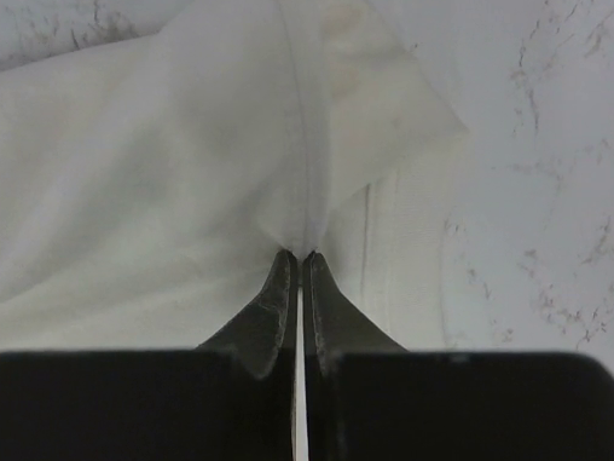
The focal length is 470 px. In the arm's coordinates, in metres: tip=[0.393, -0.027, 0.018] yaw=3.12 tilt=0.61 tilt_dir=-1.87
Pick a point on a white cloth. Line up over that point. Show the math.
White cloth: at (119, 188)
Going straight down, the gripper lands at: (301, 261)
Gap right in the image ≈ -0.052 m
Gap up in the image ≈ 0.029 m
Image right, in the arm's axes = (cos(yaw), sin(yaw)) = (cos(3.12), sin(3.12)) = (-1.000, 0.022)
Image up, in the arm's axes = (-sin(yaw), cos(yaw)) = (-0.022, -1.000)
Move = gap right × image right + gap up × image up = -0.052 × (-1.000, 0.022) + 0.029 × (-0.022, -1.000) = (0.051, -0.030) m
New position = tip + move = (0.393, -0.027) + (0.051, -0.030) = (0.444, -0.057) m
Length of the move = √(0.051² + (-0.030)²) = 0.059 m
Already lined up (within 0.02 m)? 0.059 ≥ 0.02, so no
